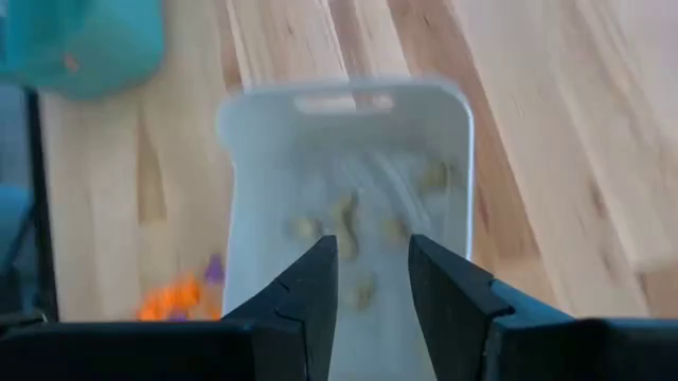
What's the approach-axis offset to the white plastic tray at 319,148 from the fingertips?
About 162 mm, forward only.
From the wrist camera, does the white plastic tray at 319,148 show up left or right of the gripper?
Looks like left.
